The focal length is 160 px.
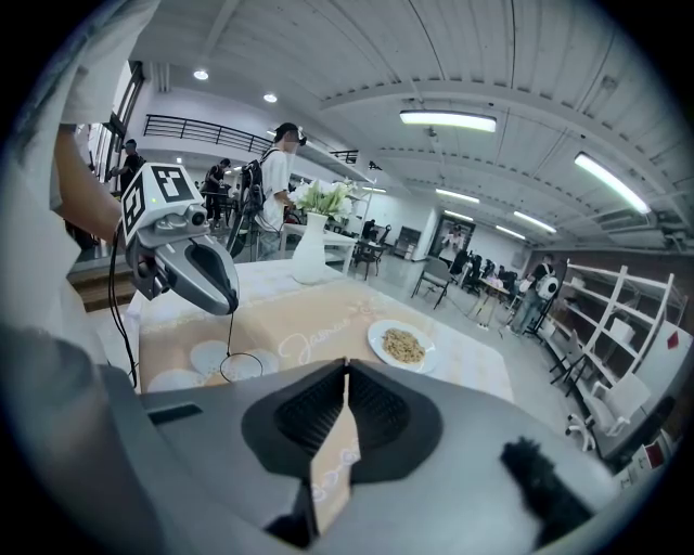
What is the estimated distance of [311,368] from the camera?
9.4 centimetres

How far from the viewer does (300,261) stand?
46.1 centimetres

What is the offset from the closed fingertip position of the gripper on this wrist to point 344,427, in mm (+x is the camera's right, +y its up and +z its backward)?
(-1, -123, -47)

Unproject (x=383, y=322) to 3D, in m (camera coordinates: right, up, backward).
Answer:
(0.076, -0.101, -0.371)

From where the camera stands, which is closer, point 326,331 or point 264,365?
point 264,365

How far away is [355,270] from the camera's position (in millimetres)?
3346

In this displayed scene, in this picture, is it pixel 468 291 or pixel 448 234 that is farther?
pixel 448 234

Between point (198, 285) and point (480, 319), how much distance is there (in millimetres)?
3722

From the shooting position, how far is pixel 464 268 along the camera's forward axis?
4.52 m

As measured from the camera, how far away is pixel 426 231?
5004mm

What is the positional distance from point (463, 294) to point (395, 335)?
14.973 feet

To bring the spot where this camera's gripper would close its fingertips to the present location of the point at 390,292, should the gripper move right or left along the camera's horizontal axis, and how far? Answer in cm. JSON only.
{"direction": "right", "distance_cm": 71.2}

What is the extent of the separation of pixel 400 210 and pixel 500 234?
11.645 feet

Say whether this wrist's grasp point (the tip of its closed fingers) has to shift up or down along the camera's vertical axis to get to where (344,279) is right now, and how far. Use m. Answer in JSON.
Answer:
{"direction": "up", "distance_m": 0.054}

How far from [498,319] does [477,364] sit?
393.7cm

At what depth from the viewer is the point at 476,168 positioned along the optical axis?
2376 mm

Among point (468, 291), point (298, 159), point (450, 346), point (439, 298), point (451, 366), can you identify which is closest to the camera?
point (451, 366)

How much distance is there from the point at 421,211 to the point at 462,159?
94.42 inches

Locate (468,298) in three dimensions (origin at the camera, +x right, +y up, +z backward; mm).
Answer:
(3032, -496, -3644)

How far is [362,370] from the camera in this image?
95 mm

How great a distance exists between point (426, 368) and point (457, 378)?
0.249ft

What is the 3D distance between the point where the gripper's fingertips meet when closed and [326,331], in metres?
0.22

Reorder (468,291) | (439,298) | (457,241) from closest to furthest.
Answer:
(439,298)
(468,291)
(457,241)

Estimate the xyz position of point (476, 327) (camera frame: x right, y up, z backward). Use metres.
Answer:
(2.097, -0.813, -2.270)

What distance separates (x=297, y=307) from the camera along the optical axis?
0.36 m

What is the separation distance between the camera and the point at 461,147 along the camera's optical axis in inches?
85.30

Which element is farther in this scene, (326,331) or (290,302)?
(290,302)
